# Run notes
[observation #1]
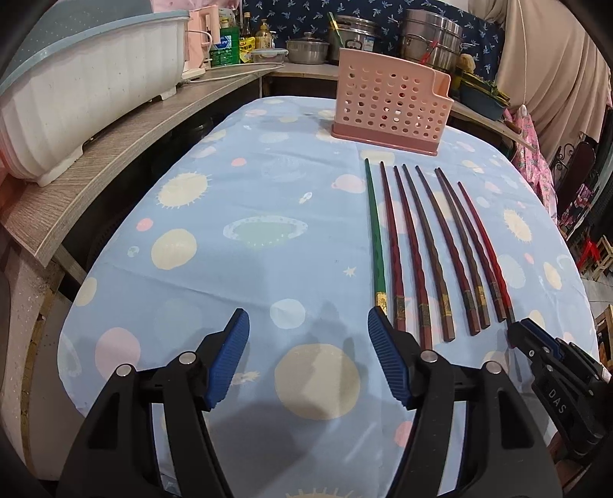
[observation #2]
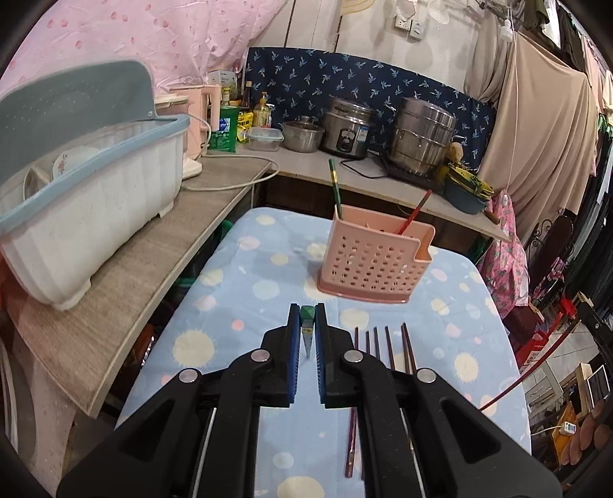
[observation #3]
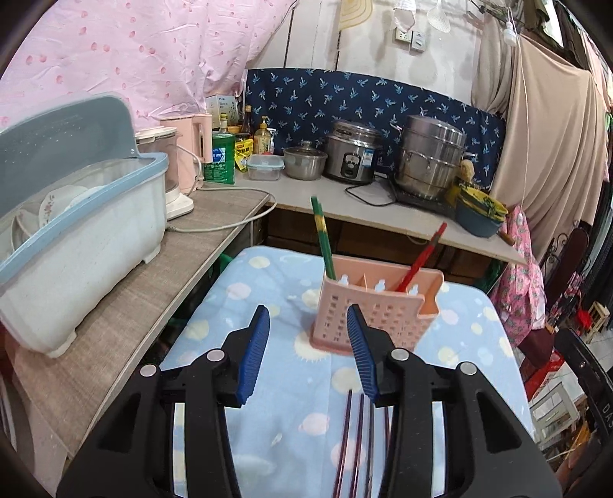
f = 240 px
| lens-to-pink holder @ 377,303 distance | 289 millimeters |
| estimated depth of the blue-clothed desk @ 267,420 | 248 millimeters |
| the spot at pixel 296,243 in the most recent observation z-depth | 925 millimeters |
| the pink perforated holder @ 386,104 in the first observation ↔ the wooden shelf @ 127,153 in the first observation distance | 347 millimeters |
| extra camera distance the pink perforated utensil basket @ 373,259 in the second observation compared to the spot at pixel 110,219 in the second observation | 124 millimeters |
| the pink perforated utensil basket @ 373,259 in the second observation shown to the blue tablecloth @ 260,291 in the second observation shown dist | 195 millimeters |
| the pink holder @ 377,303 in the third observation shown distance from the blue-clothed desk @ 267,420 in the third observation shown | 217 millimeters |
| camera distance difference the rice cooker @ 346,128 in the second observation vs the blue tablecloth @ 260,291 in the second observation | 519 millimeters |
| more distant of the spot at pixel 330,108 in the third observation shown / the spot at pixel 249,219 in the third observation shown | the spot at pixel 330,108 in the third observation shown |
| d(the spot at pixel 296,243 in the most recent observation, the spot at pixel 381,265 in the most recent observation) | 615 millimeters |
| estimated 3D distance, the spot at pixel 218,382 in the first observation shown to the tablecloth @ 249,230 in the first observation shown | 152 millimeters |
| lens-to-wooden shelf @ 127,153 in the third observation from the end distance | 192 millimeters |
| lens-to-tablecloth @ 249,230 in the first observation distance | 206 millimeters |
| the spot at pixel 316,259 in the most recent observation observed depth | 563 millimeters |
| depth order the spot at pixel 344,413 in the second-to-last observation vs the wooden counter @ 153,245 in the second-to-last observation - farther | the wooden counter @ 153,245 in the second-to-last observation |
